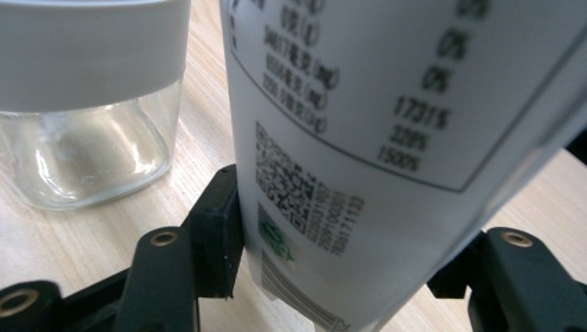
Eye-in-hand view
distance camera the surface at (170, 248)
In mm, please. 64
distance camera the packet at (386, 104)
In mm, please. 37
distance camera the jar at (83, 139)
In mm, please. 162
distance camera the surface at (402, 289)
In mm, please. 65
